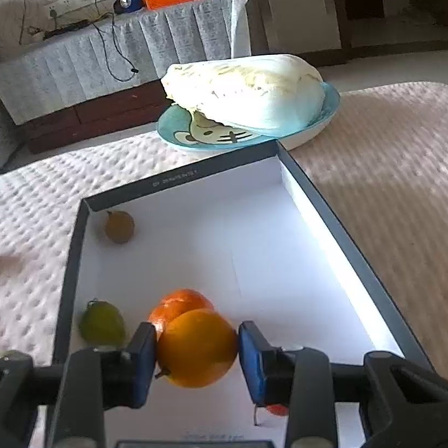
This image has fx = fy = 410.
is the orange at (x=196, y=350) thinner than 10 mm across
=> no
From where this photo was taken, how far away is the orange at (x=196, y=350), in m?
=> Maybe 0.132 m.
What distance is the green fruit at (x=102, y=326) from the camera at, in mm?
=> Roughly 240 mm from the viewpoint.
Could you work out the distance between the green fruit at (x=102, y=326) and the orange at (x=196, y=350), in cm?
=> They're about 12.3 cm apart.
